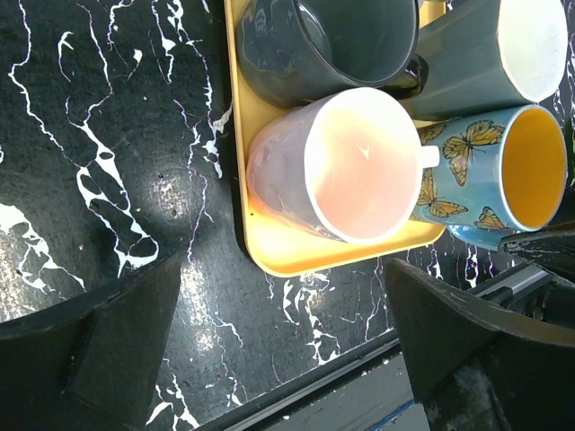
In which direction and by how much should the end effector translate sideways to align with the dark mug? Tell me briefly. 1.0 centimetres to the right or so.
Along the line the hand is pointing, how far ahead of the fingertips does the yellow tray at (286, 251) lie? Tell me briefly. Approximately 7.7 centimetres.
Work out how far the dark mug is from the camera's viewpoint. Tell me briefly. About 17.9 centimetres.
